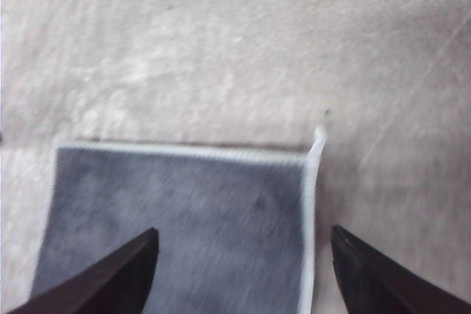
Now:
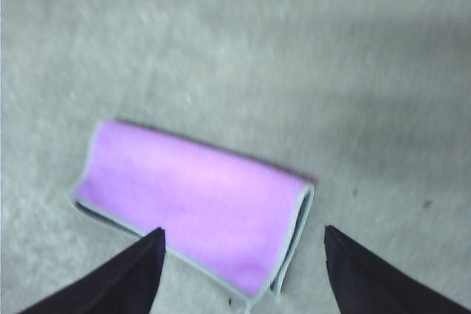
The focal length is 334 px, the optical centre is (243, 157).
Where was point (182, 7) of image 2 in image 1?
[112, 102]
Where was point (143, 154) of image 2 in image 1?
out of view
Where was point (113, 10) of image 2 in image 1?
[49, 113]
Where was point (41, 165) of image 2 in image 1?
out of view
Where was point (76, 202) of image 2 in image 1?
out of view
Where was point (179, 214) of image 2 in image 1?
out of view
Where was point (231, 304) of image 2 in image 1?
out of view
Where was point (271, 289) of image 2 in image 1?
out of view
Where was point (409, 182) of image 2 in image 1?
out of view
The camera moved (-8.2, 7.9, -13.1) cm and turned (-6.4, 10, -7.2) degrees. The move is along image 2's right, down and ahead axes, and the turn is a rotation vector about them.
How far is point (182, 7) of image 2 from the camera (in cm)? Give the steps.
Same point in image 1: (112, 102)
Lens distortion: small
With the camera's turn undone = (112, 102) rotated by (6.4, -10, 7.2) degrees = (46, 34)
Parallax in x = 46 − 182 = -136 px
Pixels from centre = 46 − 243 = -197 px
Depth = (focal length × move right − pixels from centre × move ahead) ÷ parallax = (334 × (-8.2) − (-197) × (-13.1)) ÷ (-136) = (-2738.8 − 2580.7) ÷ (-136) = -5319.5 ÷ (-136) = 39.1 cm
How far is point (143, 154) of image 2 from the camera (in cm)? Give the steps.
Same point in image 1: out of view, so can't triangulate
Estimated depth ≈ 35.5 cm
